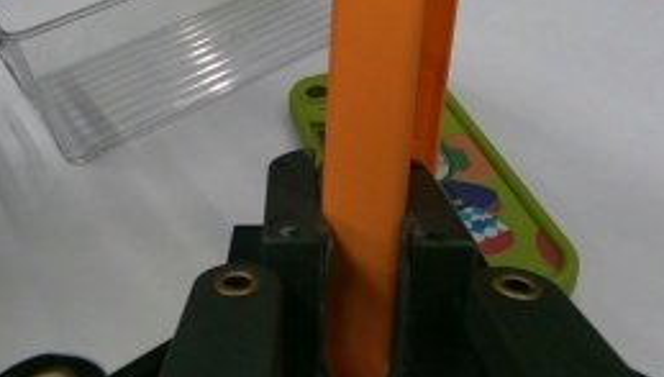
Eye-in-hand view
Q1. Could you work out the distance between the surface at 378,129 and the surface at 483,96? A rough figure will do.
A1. 23 cm

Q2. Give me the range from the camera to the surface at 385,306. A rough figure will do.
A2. 8 cm

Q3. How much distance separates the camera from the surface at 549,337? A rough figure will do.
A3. 6 cm

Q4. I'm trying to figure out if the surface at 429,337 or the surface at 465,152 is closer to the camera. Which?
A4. the surface at 429,337

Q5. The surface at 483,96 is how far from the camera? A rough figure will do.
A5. 29 cm

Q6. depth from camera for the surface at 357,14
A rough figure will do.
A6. 7 cm

